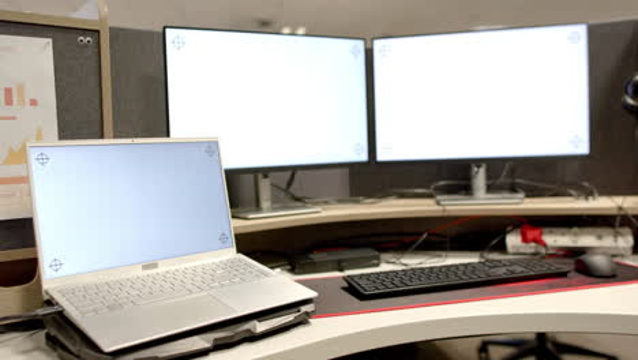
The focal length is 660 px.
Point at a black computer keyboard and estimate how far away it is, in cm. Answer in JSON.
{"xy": [451, 276], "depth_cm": 121.2}
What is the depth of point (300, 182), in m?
1.64
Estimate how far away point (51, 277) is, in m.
1.02
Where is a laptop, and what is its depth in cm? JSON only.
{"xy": [142, 240], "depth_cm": 110.6}
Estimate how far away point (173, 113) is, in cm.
131.5
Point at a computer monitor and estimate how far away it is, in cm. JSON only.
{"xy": [481, 98], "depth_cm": 149.3}
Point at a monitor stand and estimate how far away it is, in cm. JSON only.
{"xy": [269, 205], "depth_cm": 144.9}
